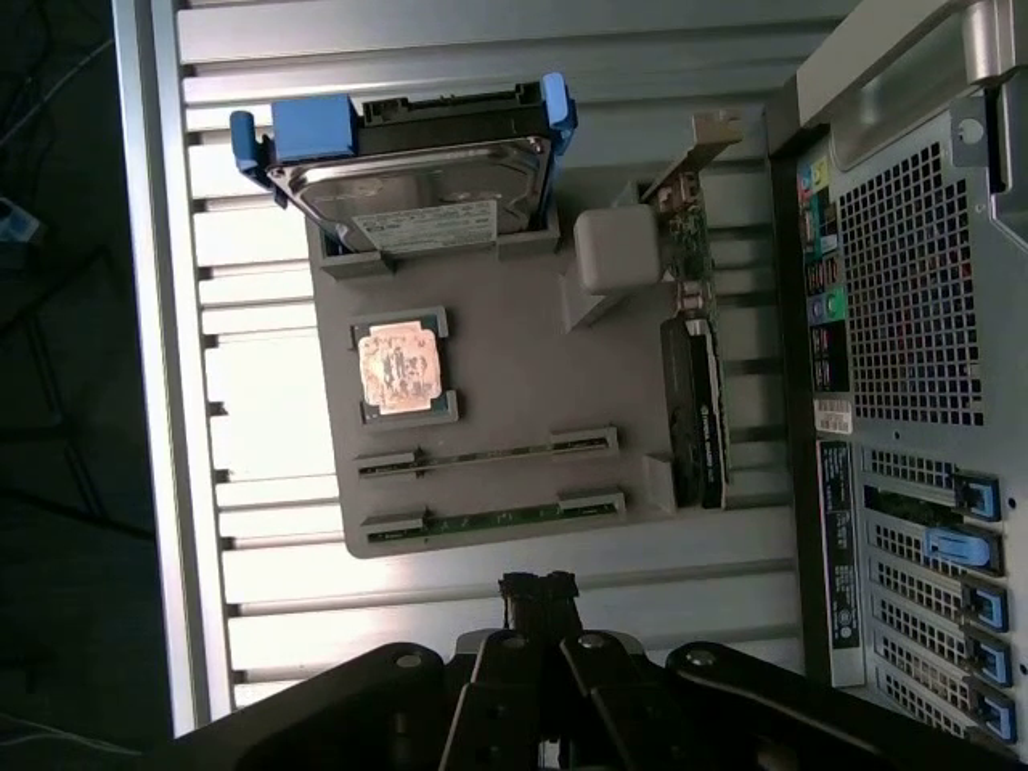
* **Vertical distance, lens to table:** 370 mm.
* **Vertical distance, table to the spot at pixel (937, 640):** 80 mm.
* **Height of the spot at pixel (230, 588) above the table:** 0 mm.
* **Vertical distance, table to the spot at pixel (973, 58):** 155 mm.
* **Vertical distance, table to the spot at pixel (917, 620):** 66 mm.
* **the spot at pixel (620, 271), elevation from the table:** 143 mm.
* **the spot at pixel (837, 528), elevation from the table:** 17 mm.
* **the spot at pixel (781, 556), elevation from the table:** 0 mm.
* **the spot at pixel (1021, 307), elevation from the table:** 162 mm.
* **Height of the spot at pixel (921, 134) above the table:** 121 mm.
